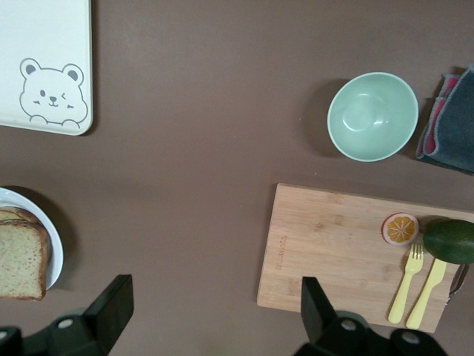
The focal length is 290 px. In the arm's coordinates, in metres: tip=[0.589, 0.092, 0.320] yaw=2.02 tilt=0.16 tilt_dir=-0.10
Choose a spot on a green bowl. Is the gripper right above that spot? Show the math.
Green bowl: pixel (372, 116)
Going straight down, the gripper lands at: (246, 166)
Gap right in the image ≈ 0.190 m
Gap up in the image ≈ 0.081 m
Image right, in the arm's axes = (cos(yaw), sin(yaw)) = (cos(2.02), sin(2.02)) = (-0.434, 0.901)
Image up, in the arm's axes = (-sin(yaw), cos(yaw)) = (-0.901, -0.434)
Move = gap right · image right + gap up · image up = 0.190 · (-0.434, 0.901) + 0.081 · (-0.901, -0.434) = (-0.155, 0.136) m
New position = tip + move = (0.589, 0.092) + (-0.155, 0.136) = (0.434, 0.228) m
Length of the move = √((-0.155)² + 0.136²) = 0.206 m
Lined up (within 0.02 m)? 0.206 ≥ 0.02, so no
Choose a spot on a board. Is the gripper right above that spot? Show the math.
Board: pixel (326, 252)
Going straight down, the gripper lands at: (246, 166)
Gap right in the image ≈ 0.138 m
Gap up in the image ≈ -0.146 m
Image right, in the arm's axes = (cos(yaw), sin(yaw)) = (cos(2.02), sin(2.02)) = (-0.434, 0.901)
Image up, in the arm's axes = (-sin(yaw), cos(yaw)) = (-0.901, -0.434)
Move = gap right · image right + gap up · image up = 0.138 · (-0.434, 0.901) + (-0.146) · (-0.901, -0.434) = (0.072, 0.188) m
New position = tip + move = (0.589, 0.092) + (0.072, 0.188) = (0.661, 0.280) m
Length of the move = √(0.072² + 0.188²) = 0.201 m
Lined up (within 0.02 m)? 0.201 ≥ 0.02, so no
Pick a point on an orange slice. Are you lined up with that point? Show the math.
Orange slice: pixel (401, 228)
Going straight down, the gripper lands at: (246, 166)
Gap right in the image ≈ 0.254 m
Gap up in the image ≈ -0.097 m
Image right, in the arm's axes = (cos(yaw), sin(yaw)) = (cos(2.02), sin(2.02)) = (-0.434, 0.901)
Image up, in the arm's axes = (-sin(yaw), cos(yaw)) = (-0.901, -0.434)
Move = gap right · image right + gap up · image up = 0.254 · (-0.434, 0.901) + (-0.097) · (-0.901, -0.434) = (-0.023, 0.271) m
New position = tip + move = (0.589, 0.092) + (-0.023, 0.271) = (0.566, 0.363) m
Length of the move = √((-0.023)² + 0.271²) = 0.272 m
Lined up (within 0.02 m)? 0.272 ≥ 0.02, so no
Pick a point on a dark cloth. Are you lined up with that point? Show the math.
Dark cloth: pixel (448, 122)
Going straight down, the gripper lands at: (246, 166)
Gap right in the image ≈ 0.295 m
Gap up in the image ≈ 0.074 m
Image right, in the arm's axes = (cos(yaw), sin(yaw)) = (cos(2.02), sin(2.02)) = (-0.434, 0.901)
Image up, in the arm's axes = (-sin(yaw), cos(yaw)) = (-0.901, -0.434)
Move = gap right · image right + gap up · image up = 0.295 · (-0.434, 0.901) + 0.074 · (-0.901, -0.434) = (-0.195, 0.234) m
New position = tip + move = (0.589, 0.092) + (-0.195, 0.234) = (0.394, 0.326) m
Length of the move = √((-0.195)² + 0.234²) = 0.305 m
Lined up (within 0.02 m)? 0.305 ≥ 0.02, so no
